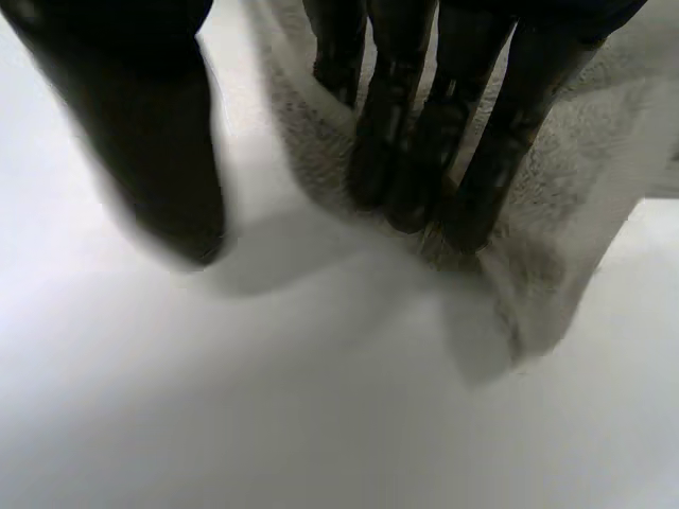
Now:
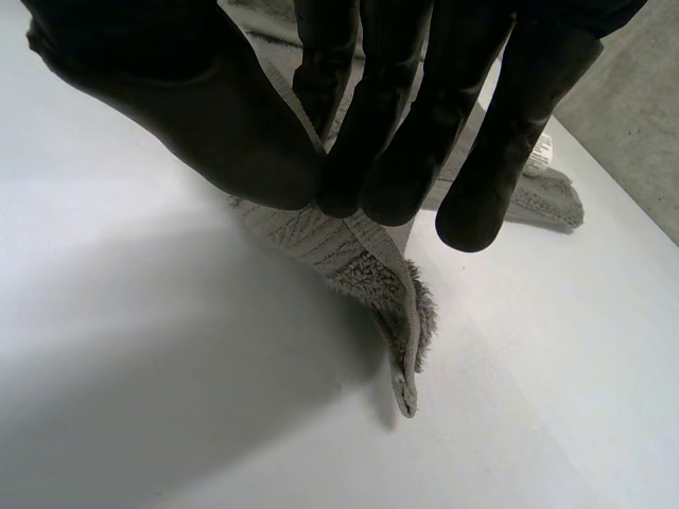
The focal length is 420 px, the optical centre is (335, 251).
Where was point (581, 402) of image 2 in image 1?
out of view
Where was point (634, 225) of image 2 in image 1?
out of view
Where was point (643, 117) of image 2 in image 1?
out of view
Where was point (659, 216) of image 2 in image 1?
out of view
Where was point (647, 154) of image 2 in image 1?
out of view
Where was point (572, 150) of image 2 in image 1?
out of view
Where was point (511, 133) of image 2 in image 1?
on the gripper
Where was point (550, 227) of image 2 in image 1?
out of view
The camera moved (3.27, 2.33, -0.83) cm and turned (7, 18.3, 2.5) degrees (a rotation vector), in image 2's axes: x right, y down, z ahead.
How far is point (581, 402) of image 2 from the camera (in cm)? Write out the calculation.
In image 1: out of view, so can't triangulate
Estimated depth ≈ 22.8 cm
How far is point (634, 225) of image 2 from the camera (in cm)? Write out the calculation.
In image 1: out of view, so can't triangulate
Estimated depth ≈ 52.1 cm
